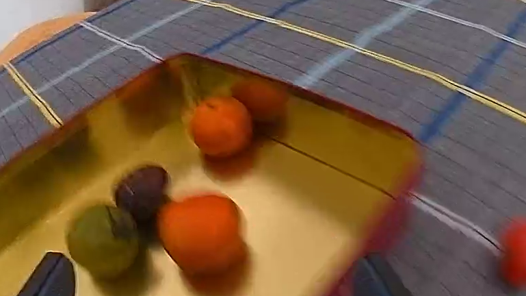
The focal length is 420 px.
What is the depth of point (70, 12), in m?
1.595
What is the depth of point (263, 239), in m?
0.210
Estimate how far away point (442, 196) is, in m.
0.203
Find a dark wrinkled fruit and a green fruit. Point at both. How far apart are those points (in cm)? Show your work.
Dark wrinkled fruit: at (141, 191), depth ≈ 21.7 cm
Green fruit: at (104, 240), depth ≈ 19.3 cm
Offset across the image ≈ 2.6 cm
Depth offset = 21.7 - 19.3 = 2.4 cm
Total distance = √(offset across the image² + depth offset²) = √(2.6² + 2.4²) = 3.5 cm
